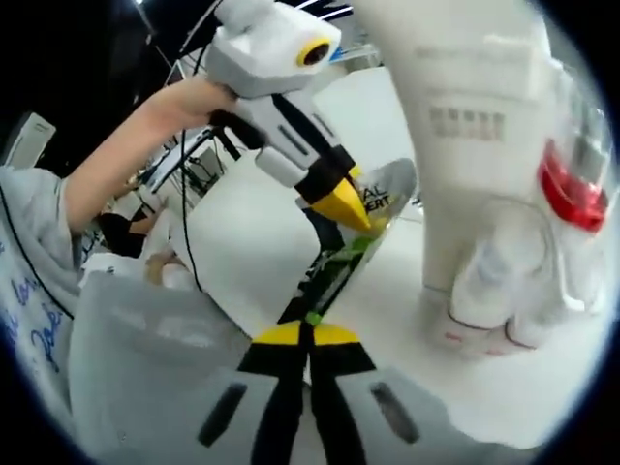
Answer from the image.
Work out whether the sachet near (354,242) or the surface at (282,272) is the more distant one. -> It's the surface at (282,272).
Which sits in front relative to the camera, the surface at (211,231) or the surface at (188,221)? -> The surface at (211,231) is closest.
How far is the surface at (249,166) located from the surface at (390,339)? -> Just about 455 mm.
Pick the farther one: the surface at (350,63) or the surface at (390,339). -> The surface at (350,63) is the farther one.
